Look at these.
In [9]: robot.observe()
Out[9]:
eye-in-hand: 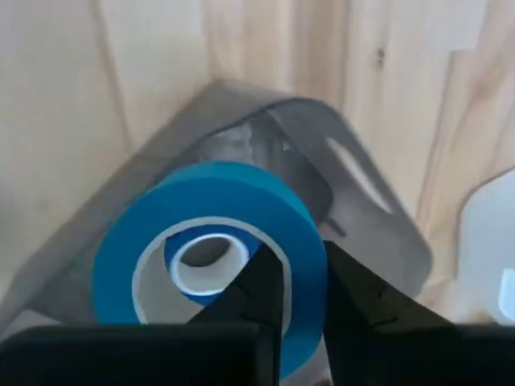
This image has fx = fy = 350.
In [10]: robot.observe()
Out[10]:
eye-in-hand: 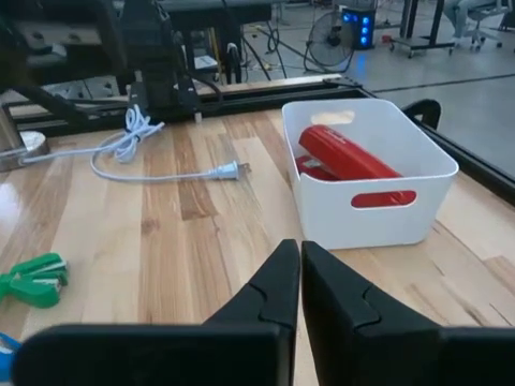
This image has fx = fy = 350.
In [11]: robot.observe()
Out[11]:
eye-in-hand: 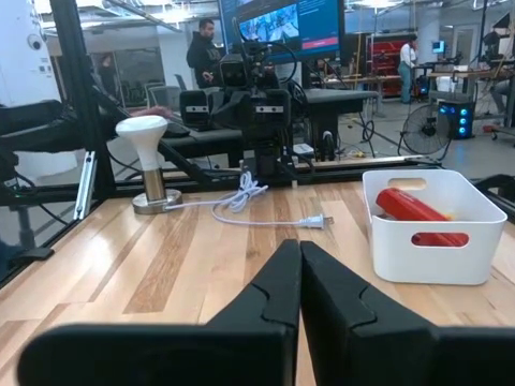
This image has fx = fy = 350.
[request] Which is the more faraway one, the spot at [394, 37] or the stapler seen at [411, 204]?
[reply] The spot at [394, 37]
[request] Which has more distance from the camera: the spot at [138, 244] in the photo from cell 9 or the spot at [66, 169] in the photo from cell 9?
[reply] The spot at [66, 169] in the photo from cell 9
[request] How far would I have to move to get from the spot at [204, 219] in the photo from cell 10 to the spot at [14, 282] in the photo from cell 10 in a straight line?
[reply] About 176 mm
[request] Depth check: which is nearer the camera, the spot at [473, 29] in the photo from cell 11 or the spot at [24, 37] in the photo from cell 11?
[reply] The spot at [24, 37] in the photo from cell 11
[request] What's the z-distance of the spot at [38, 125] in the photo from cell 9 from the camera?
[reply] About 162 mm
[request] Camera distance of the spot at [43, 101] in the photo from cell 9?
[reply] About 159 mm
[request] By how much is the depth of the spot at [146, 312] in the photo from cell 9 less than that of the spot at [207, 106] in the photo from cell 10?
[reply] 533 mm
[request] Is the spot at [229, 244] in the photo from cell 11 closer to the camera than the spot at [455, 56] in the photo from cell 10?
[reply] Yes
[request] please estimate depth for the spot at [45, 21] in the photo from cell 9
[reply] About 146 mm
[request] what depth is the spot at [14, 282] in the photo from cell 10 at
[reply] About 295 mm
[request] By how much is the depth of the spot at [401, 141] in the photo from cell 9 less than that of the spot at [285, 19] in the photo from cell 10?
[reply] 4748 mm
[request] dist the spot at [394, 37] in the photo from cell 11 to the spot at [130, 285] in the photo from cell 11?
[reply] About 5019 mm
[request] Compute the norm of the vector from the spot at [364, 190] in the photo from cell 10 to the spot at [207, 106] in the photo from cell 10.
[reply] About 410 mm
